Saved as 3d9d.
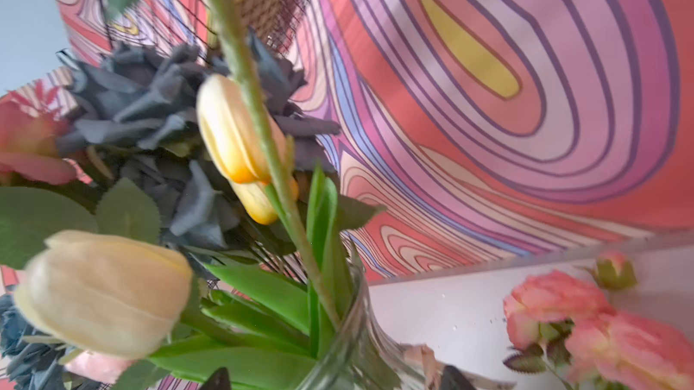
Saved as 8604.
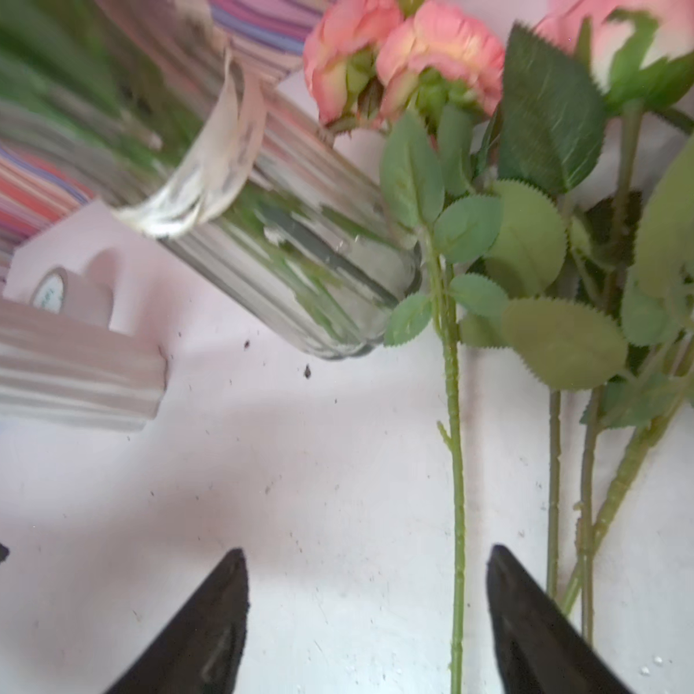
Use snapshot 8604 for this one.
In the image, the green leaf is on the right.
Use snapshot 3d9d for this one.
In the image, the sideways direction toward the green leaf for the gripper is left.
